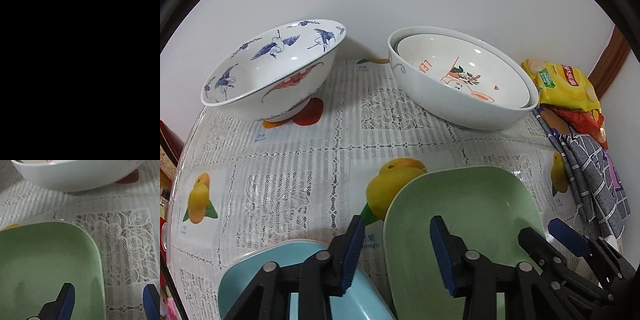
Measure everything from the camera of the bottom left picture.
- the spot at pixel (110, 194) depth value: 20.5cm
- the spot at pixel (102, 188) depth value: 21.3cm
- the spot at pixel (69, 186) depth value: 18.9cm
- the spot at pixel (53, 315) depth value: 8.2cm
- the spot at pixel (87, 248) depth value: 15.0cm
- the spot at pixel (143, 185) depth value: 20.7cm
